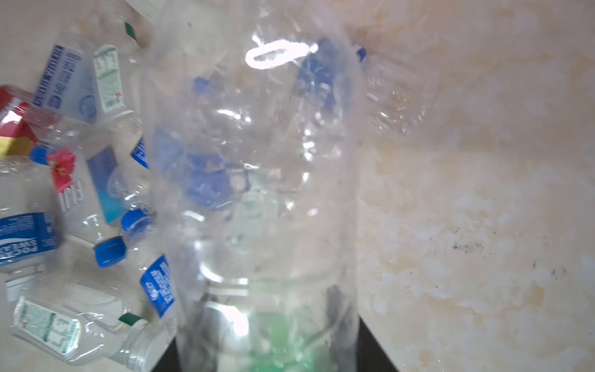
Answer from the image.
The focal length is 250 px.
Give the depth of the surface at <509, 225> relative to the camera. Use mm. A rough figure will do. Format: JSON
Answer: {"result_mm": 269}
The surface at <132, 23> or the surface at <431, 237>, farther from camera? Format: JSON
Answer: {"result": "surface at <132, 23>"}
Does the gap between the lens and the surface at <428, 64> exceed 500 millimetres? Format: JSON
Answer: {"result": false}
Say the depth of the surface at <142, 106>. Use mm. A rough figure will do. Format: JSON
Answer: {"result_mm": 269}
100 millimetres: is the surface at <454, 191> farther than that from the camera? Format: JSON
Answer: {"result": true}
